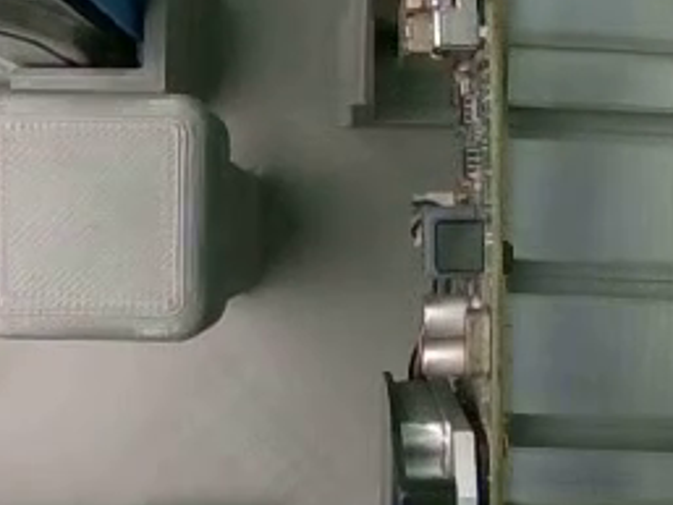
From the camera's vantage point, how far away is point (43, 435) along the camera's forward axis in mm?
263

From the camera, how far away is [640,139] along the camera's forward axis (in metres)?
0.262

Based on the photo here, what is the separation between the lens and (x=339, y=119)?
0.259 meters

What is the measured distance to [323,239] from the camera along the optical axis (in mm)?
260

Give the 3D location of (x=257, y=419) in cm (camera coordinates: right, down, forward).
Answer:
(-2.0, 4.2, 26.2)

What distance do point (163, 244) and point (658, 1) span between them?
186 mm

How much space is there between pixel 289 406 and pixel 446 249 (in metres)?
0.117

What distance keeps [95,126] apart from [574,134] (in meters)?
0.170

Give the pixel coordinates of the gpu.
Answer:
[454,270]

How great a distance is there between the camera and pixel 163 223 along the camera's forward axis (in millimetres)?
119

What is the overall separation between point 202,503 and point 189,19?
0.392 feet

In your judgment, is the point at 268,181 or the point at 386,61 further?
the point at 268,181

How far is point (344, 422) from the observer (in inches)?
10.28

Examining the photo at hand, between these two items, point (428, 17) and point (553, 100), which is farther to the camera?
point (553, 100)

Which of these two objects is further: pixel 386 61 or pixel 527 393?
pixel 527 393

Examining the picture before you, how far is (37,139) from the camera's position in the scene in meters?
0.120

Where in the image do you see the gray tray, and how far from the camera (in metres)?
[310, 221], 0.260 metres

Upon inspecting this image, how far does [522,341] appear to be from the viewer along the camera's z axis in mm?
264

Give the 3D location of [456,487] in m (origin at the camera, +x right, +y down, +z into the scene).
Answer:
(0.017, 0.033, 0.142)
